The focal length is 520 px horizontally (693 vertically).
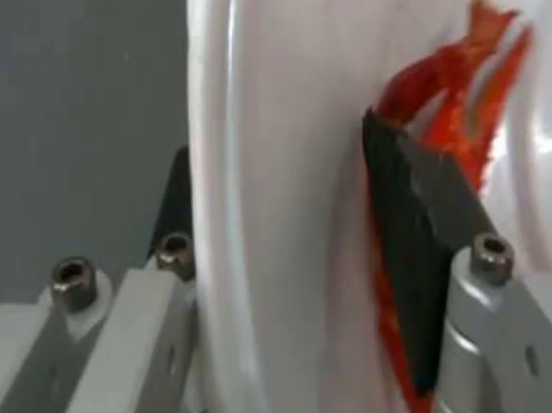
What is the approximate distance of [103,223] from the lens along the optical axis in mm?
149

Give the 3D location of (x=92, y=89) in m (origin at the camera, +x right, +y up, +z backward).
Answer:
(-0.058, 0.028, -0.159)

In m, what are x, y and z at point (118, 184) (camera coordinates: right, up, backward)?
(-0.047, 0.005, -0.153)

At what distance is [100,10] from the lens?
166 mm

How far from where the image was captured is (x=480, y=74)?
0.473ft

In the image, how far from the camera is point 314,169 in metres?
0.118

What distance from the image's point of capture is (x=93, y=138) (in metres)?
0.155

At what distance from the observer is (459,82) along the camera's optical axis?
143 millimetres

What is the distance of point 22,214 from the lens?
0.147m

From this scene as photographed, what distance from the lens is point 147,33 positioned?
0.166m

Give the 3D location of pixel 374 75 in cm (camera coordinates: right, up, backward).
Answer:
(2.6, 2.6, -13.4)

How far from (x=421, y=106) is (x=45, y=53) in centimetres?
11.6

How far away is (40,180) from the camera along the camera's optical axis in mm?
150
